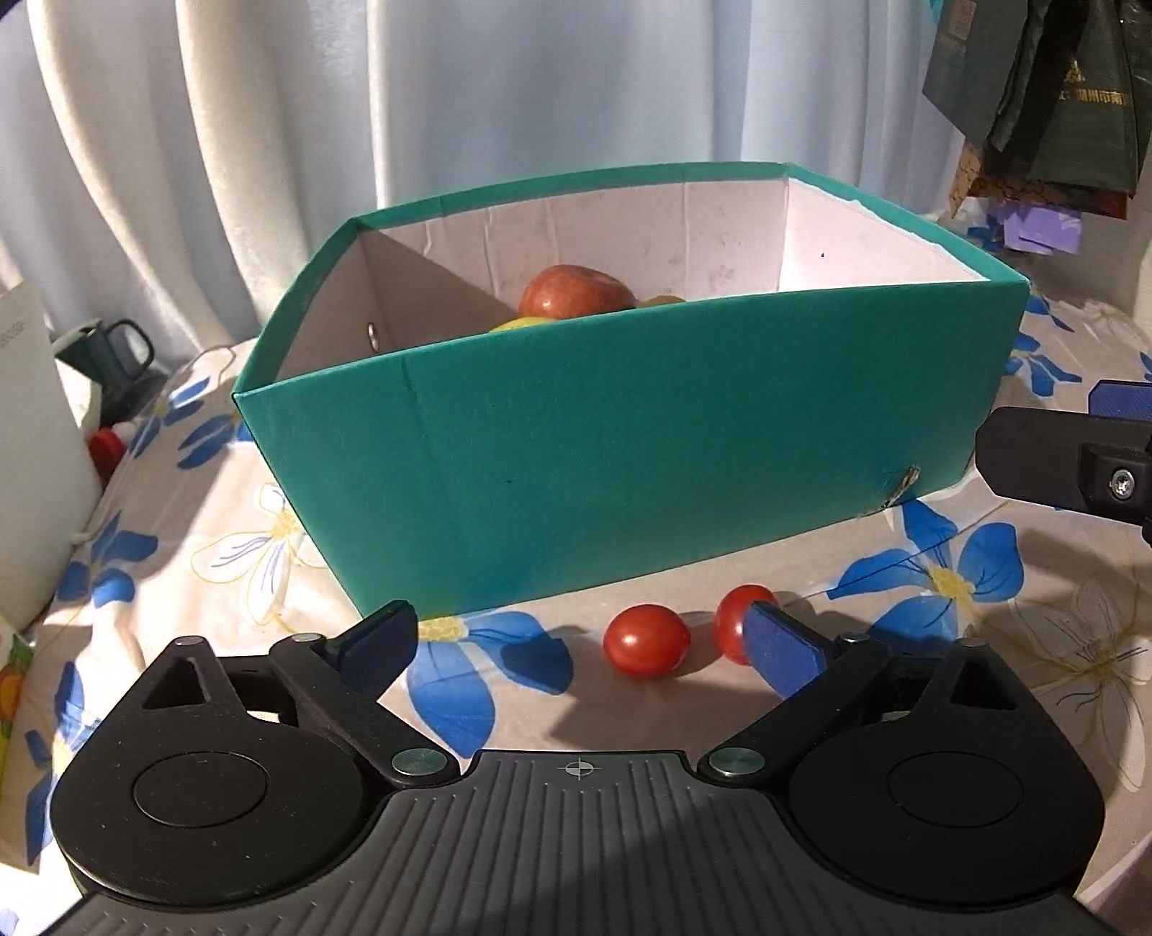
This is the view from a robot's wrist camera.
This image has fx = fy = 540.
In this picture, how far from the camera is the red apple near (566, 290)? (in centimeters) 27.5
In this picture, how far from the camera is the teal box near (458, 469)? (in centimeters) 14.9
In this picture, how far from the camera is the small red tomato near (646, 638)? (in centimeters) 15.9
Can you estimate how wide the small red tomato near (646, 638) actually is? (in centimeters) 2.5
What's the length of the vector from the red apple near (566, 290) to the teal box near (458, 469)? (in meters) 0.161
